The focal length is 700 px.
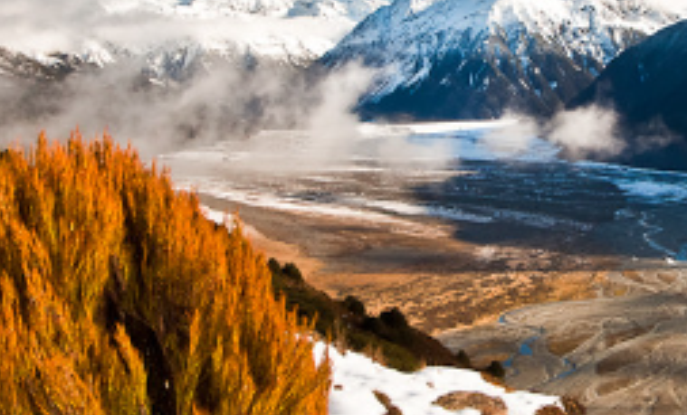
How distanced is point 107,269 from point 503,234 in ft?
207

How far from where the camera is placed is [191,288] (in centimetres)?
372

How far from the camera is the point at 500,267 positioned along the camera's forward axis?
5065 cm

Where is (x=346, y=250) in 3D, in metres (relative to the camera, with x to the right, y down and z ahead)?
(0.82, 3.43, 57.25)

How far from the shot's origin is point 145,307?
378 cm

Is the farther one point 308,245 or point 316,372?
point 308,245

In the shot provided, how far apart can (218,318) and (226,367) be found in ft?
0.77

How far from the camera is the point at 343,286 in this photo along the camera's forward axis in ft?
150

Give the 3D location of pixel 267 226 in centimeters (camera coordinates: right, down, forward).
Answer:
(-593, 170, 6751)

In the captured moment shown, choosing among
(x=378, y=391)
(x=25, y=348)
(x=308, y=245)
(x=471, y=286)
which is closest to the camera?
(x=25, y=348)

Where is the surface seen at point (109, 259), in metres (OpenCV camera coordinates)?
(-1.04, 0.24, 3.77)

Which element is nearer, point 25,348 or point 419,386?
point 25,348

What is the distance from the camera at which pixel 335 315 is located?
18381mm

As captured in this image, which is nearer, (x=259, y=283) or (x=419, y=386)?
(x=259, y=283)

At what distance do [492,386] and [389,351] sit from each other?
3.49 m

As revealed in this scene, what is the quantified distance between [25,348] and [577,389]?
28276 mm

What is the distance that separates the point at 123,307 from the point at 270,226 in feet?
210

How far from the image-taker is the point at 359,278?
1891 inches

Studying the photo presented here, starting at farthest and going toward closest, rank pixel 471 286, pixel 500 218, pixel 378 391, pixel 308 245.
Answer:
pixel 500 218
pixel 308 245
pixel 471 286
pixel 378 391

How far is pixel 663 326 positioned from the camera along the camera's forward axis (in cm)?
3527

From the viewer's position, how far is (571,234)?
64.2 m

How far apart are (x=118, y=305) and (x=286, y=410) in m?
0.95

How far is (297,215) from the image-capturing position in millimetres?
75516
